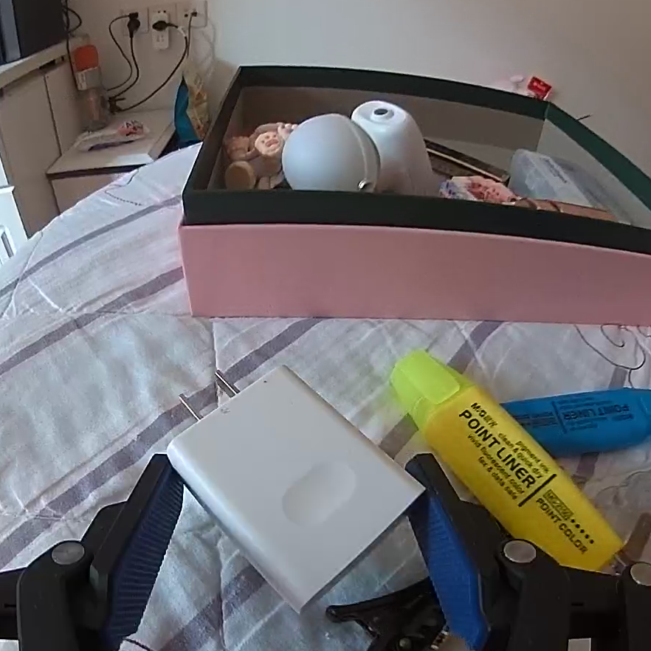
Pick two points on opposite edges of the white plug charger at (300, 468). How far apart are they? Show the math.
Real size ≈ 3.9 cm
Opposite edges: (226, 535), (351, 423)
Size in the image = √((351 - 226)² + (535 - 423)²) = 168 px
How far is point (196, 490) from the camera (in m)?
0.098
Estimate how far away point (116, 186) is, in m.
0.283
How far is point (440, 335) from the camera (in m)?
0.192
